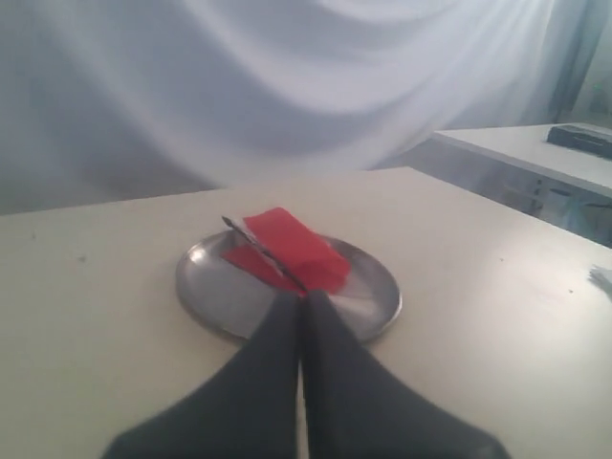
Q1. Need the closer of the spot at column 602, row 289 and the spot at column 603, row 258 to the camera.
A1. The spot at column 602, row 289

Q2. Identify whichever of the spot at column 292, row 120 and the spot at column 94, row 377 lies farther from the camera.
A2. The spot at column 292, row 120

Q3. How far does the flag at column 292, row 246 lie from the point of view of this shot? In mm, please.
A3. Approximately 618 mm

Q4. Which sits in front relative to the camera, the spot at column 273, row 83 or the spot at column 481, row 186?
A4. The spot at column 273, row 83

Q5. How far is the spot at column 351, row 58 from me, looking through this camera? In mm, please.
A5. Approximately 1551 mm

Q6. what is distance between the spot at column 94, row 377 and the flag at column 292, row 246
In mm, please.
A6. Approximately 287 mm

